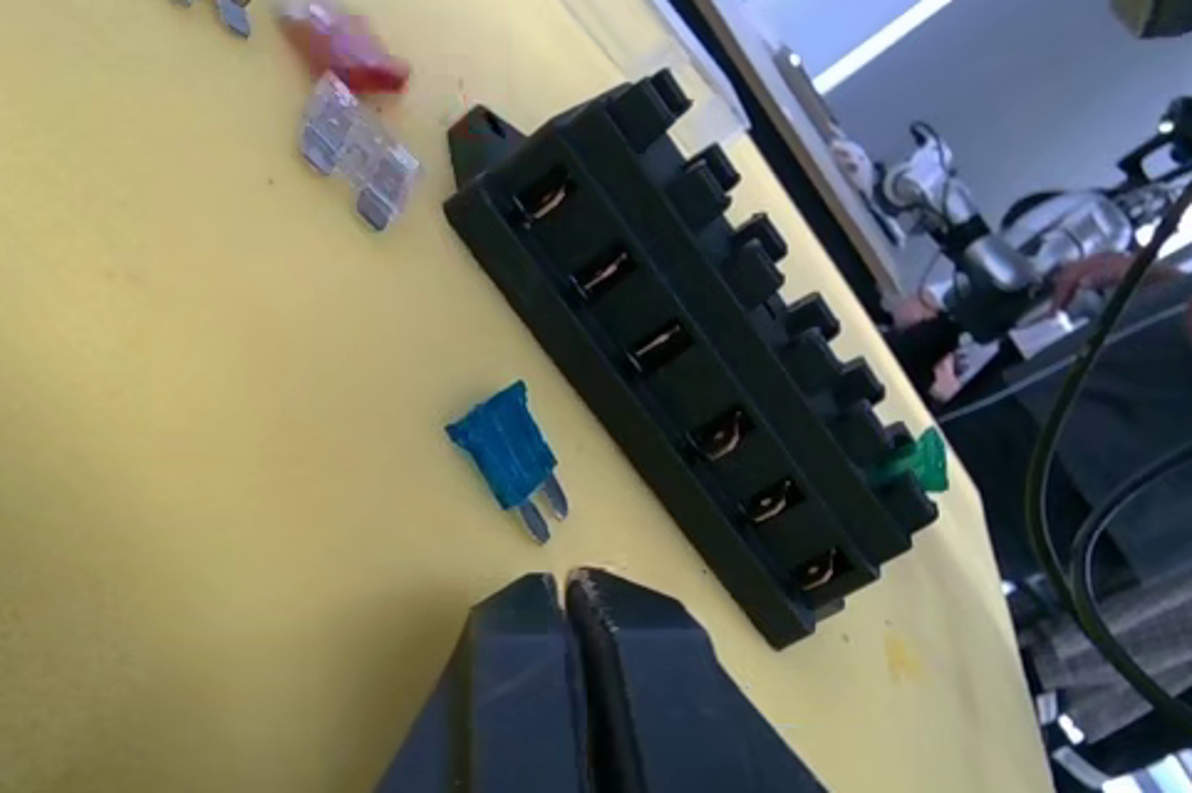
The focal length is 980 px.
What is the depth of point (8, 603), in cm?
6.9
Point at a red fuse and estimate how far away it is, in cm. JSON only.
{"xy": [333, 40], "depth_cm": 15.4}
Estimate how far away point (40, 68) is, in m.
0.099
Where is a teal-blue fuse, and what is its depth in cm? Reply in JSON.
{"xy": [499, 432], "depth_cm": 12.3}
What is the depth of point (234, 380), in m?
0.097
